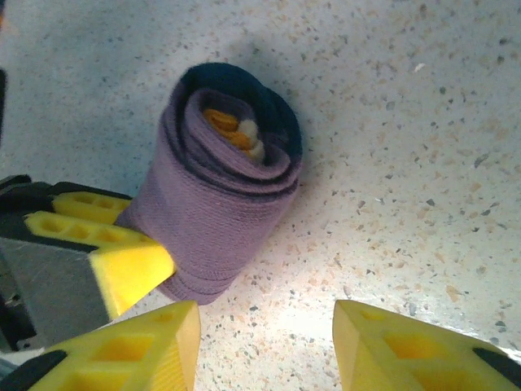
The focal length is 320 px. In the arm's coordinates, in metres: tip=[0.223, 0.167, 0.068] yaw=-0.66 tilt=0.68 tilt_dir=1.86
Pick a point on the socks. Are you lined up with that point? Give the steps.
Socks: at (221, 199)
Going straight down, the gripper lands at: (339, 266)
Error right in the image ≈ -0.024 m
Error up in the image ≈ 0.033 m
Image right, in the arm's axes = (cos(yaw), sin(yaw)) = (cos(-0.66), sin(-0.66)) = (0.790, -0.613)
Image up, in the arm's axes = (-sin(yaw), cos(yaw)) = (0.613, 0.790)
Move = error right × image right + error up × image up = -0.024 × (0.790, -0.613) + 0.033 × (0.613, 0.790) = (0.001, 0.041) m
New position = tip + move = (0.223, 0.167) + (0.001, 0.041) = (0.224, 0.208) m
Length of the move = √(0.001² + 0.041²) = 0.041 m
Lined up (within 0.02 m)? 0.041 ≥ 0.02, so no
